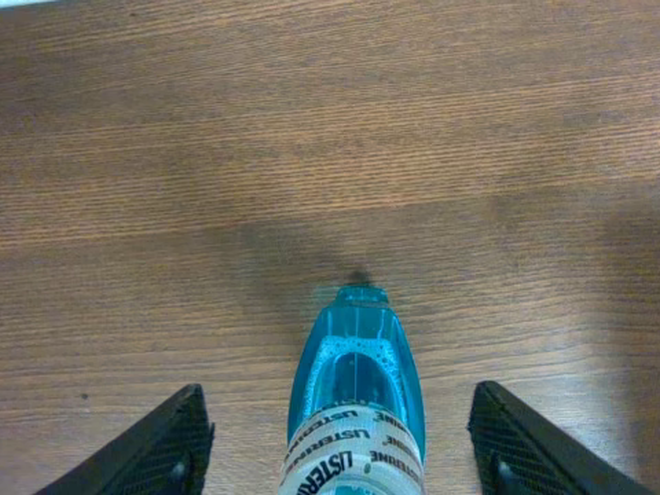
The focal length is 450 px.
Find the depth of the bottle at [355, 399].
10.7 cm
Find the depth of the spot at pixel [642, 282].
24.3 cm
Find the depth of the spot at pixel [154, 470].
7.0 cm
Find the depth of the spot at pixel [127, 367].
26.6 cm
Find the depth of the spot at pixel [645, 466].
23.9 cm
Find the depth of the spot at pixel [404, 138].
25.7 cm
